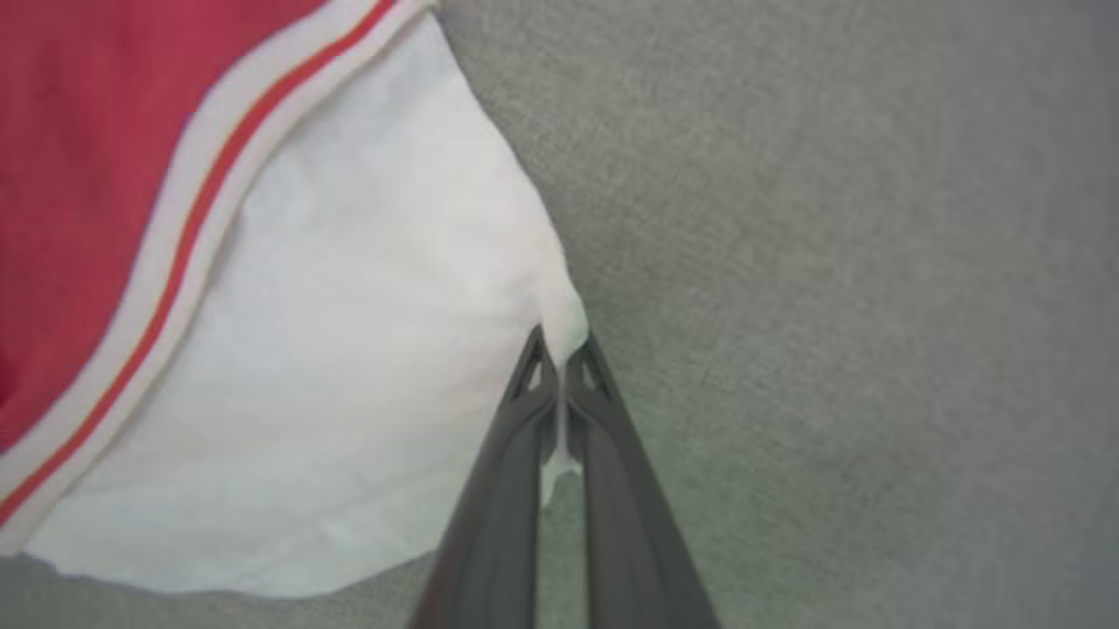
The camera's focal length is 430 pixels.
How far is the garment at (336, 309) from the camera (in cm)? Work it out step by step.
True span ≈ 15.2 cm
Edges: (170, 590), (468, 88)
Span in pixels = √((468 - 170)² + (590 - 88)²) = 584 px
Distance from the camera = focal length × true span / span in pixels = 430 × 15.2 / 584 = 11.2 cm
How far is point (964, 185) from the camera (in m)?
0.126
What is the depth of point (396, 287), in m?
0.104
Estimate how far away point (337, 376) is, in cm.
10.4
